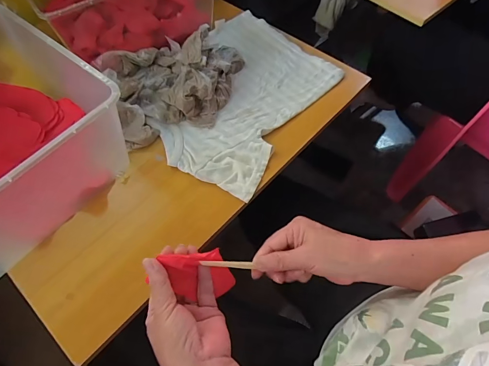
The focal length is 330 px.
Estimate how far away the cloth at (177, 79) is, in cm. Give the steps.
Endpoints: (117, 103), (244, 63)
Physical size ≈ 21.7 cm
Size in pixels = √((244 − 117)² + (103 − 63)²) = 133 px
Distance from the camera = focal length × physical size / size in pixels = 330 × 21.7 / 133 = 53.8 cm
